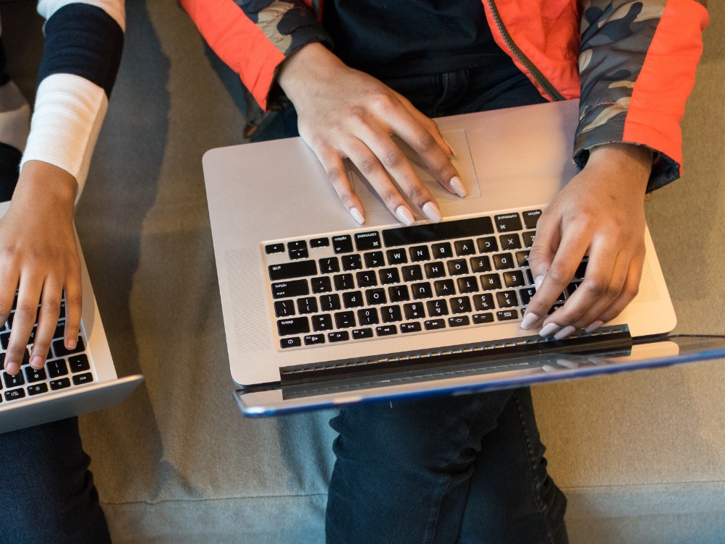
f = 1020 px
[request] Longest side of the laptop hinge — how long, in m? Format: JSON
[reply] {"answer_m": 0.274}
